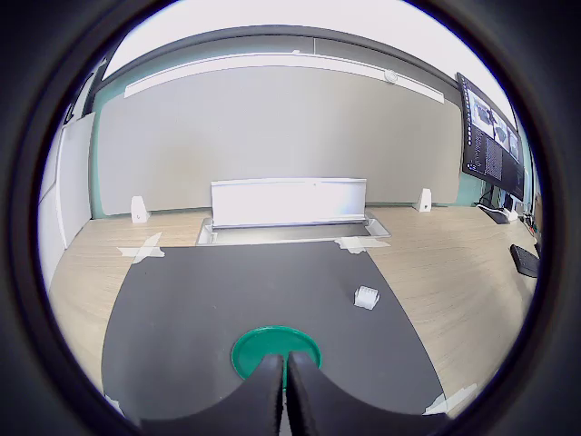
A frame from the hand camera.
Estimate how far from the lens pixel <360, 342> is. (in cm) 23.8
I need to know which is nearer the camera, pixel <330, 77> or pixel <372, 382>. pixel <372, 382>
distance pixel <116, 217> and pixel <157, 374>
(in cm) 50.5
